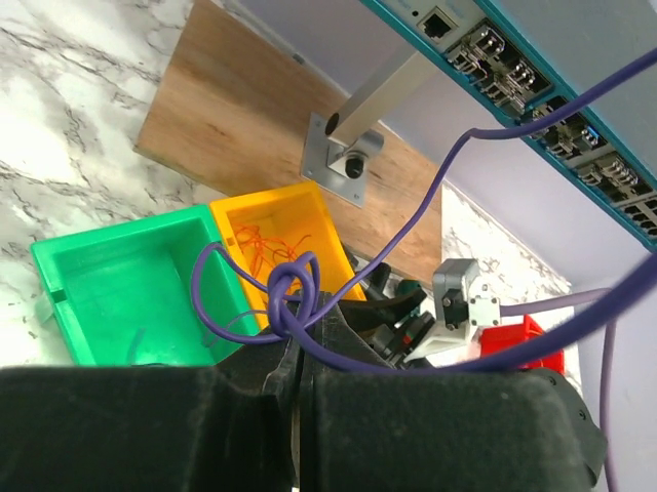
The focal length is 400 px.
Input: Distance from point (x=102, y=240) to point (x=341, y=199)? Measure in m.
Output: 0.304 meters or so.
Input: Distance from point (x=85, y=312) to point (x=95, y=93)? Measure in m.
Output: 0.199 meters or so.
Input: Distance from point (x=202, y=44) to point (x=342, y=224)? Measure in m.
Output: 0.255 meters or so.
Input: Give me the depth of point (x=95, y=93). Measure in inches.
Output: Close to 14.2 inches.
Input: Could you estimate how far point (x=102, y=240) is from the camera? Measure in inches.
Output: I'd estimate 10.2 inches.
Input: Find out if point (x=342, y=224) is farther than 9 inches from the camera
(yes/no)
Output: yes
